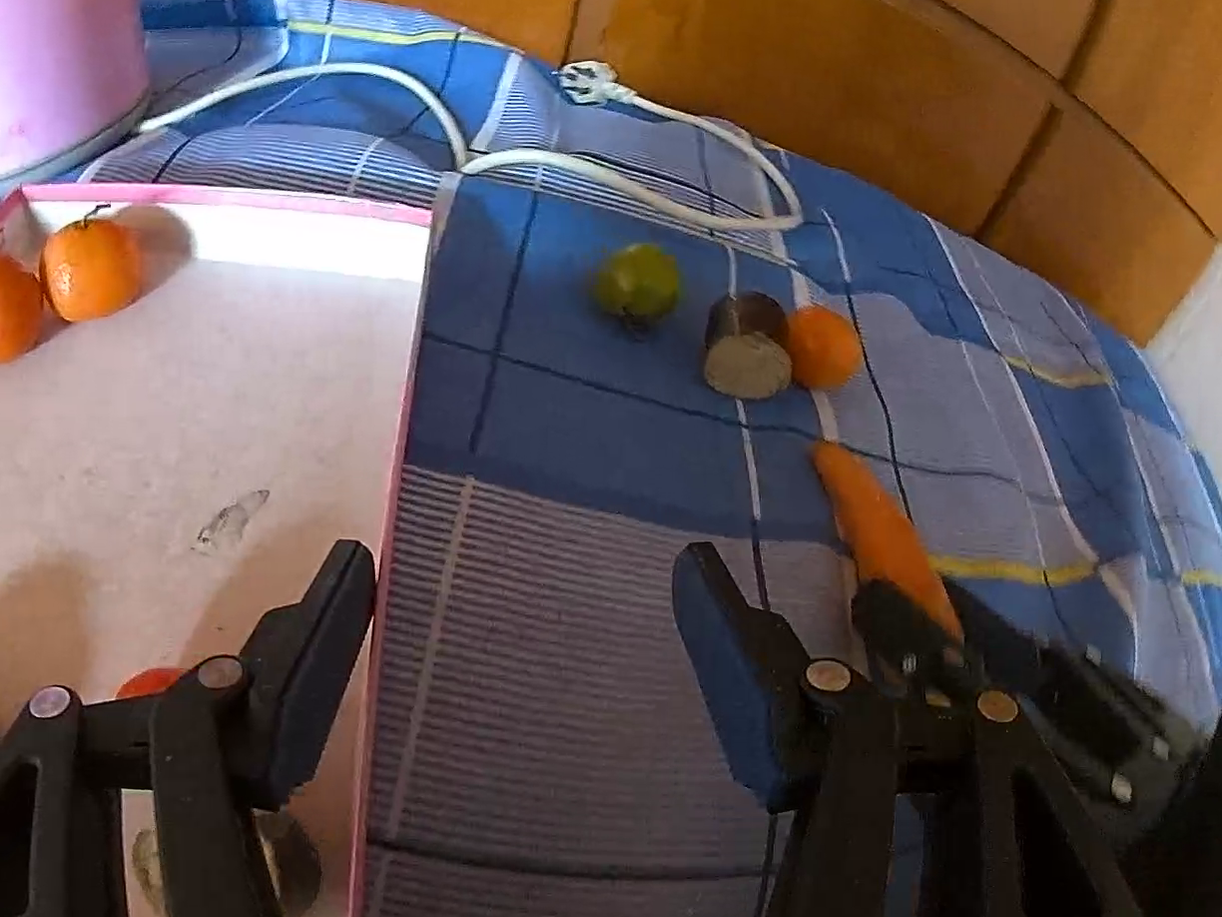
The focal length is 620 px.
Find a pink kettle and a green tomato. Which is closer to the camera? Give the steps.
Pink kettle: pixel (53, 51), depth ≈ 19.6 cm
Green tomato: pixel (635, 282), depth ≈ 22.7 cm
Depths: 19.6 < 22.7
Closer to the camera: pink kettle
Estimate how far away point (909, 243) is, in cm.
34.9
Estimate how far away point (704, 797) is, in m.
0.127
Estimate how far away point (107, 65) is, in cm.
23.1
